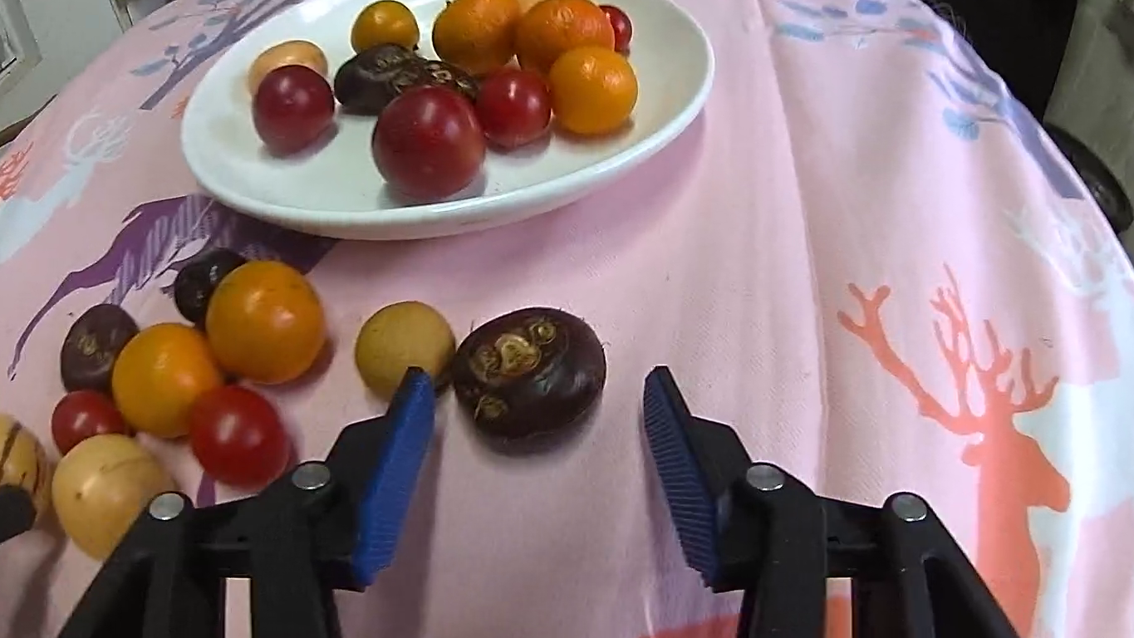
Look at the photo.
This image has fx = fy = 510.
Question: Planning a pinch grasp: is the dark fruit at x=530, y=370 narrower than the 2 centimeters finger gap?
Answer: nope

Question: Give the depth of the dark fruit at x=530, y=370 relative to the camera.
Answer: 12.0 centimeters

